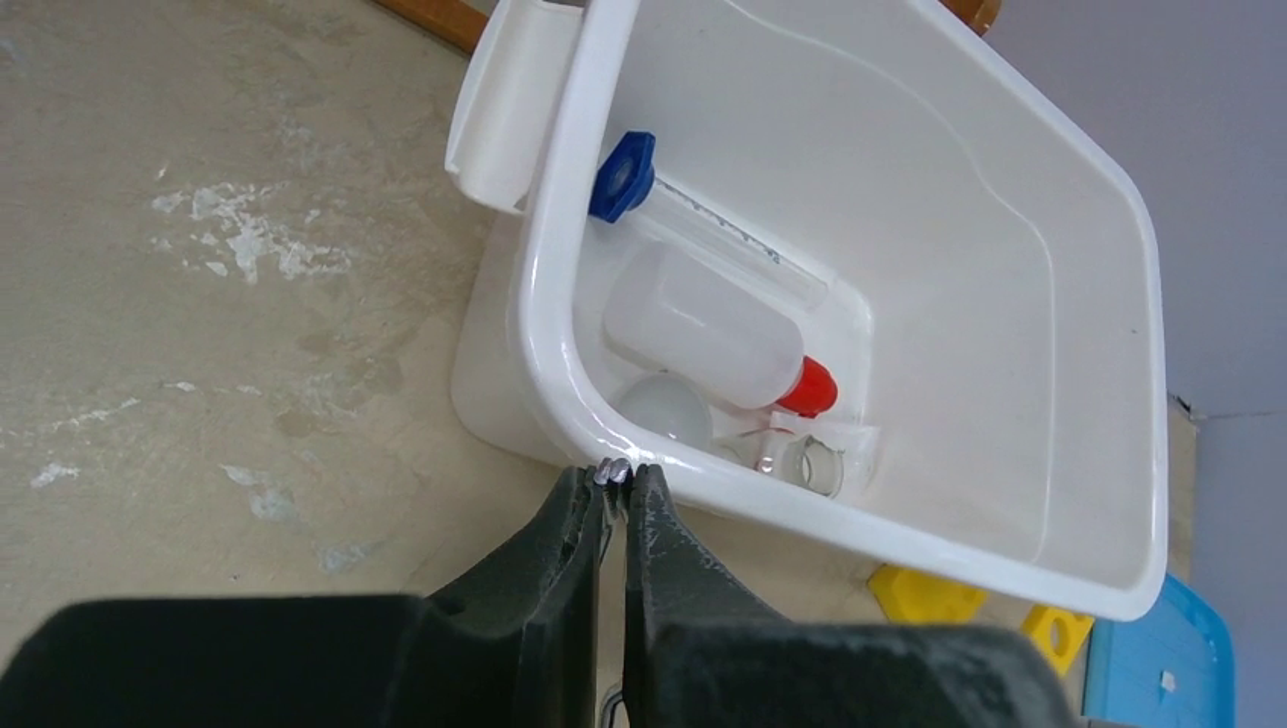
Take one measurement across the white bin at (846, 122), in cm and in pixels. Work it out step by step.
Physical size ~ 35.6 cm
Edge pixels: (469, 309), (1160, 309)
Size in the image = 1160 - 469 = 691 px
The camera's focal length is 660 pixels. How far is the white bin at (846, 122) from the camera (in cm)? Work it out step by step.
Depth = focal length * physical size / size in the image = 660 * 35.6 / 691 = 34.0 cm
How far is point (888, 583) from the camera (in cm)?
44.2
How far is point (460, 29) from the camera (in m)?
0.340
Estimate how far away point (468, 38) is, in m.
0.343
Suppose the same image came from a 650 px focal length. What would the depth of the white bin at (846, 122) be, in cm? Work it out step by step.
Depth = focal length * physical size / size in the image = 650 * 35.6 / 691 = 33.5 cm
